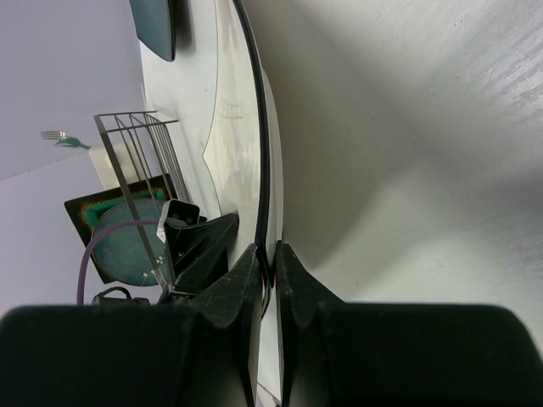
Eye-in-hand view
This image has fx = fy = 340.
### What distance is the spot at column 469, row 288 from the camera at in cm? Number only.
14.1

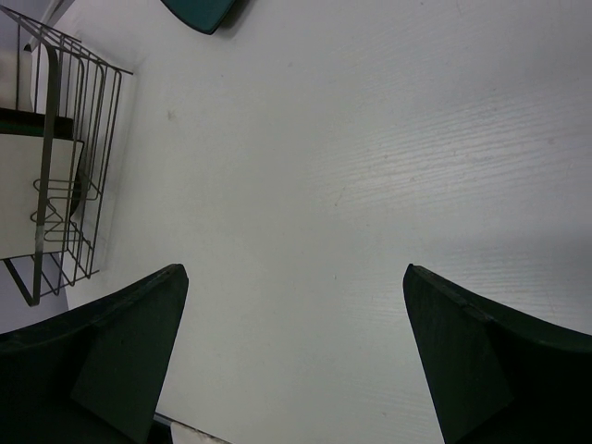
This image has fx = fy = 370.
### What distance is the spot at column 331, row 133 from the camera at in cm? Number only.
32.7

